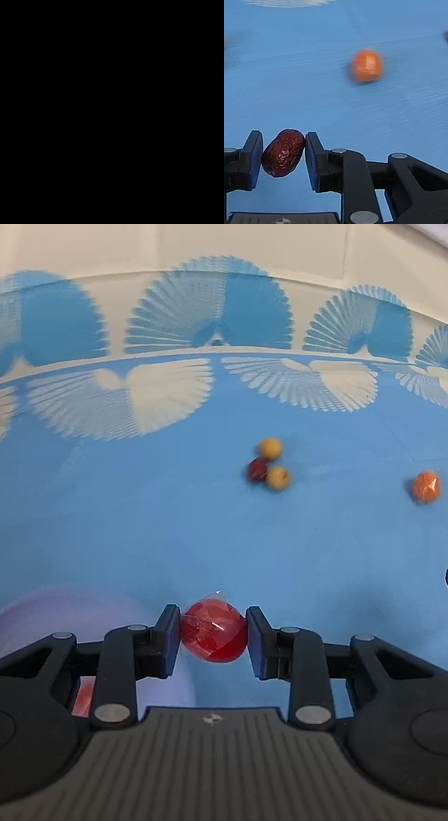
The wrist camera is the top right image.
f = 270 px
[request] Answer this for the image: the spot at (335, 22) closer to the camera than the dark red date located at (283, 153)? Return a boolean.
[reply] false
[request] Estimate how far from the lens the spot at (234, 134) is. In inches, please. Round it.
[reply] That's 11 in.
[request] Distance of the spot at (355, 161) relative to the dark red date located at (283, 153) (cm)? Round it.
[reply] Approximately 4 cm.
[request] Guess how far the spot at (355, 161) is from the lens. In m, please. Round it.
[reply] It's about 0.10 m away.
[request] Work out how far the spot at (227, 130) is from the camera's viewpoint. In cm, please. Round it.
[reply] I'd estimate 28 cm.
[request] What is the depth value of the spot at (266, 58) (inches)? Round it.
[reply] Close to 14 in.
